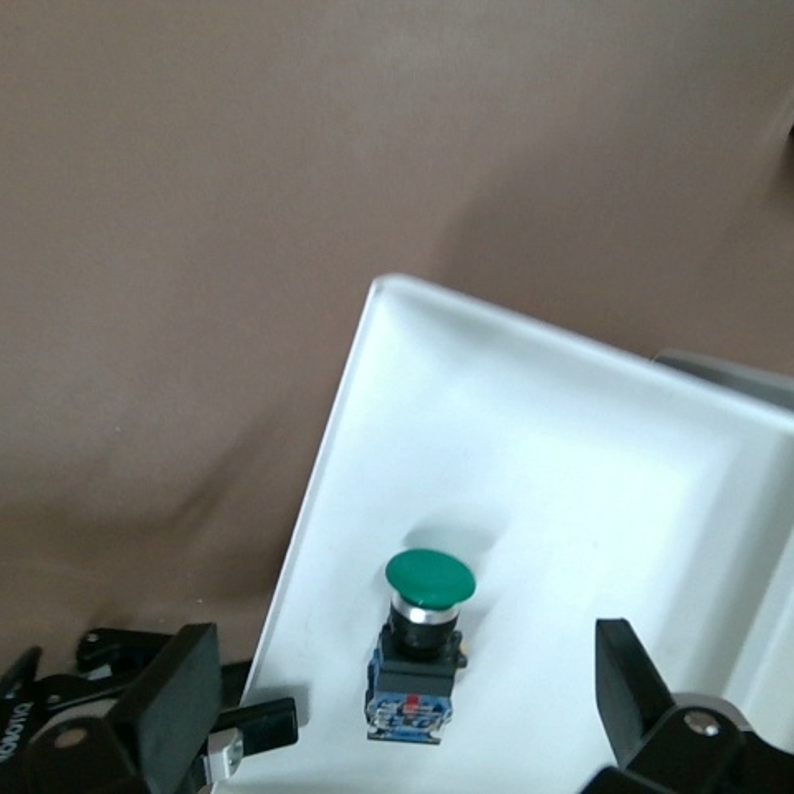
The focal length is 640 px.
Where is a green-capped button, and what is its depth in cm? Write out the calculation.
Pixel: (432, 579)
Endpoints: (386, 568), (474, 591)
Size in the image = √((474 − 386)² + (591 − 568)²) = 91 px
Real size ≈ 3.8 cm
Depth = focal length × real size / size in the image = 640 × 3.8 / 91 = 26.7 cm
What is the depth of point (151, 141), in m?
0.310
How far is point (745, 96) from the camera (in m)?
0.336
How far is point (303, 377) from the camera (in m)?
0.344
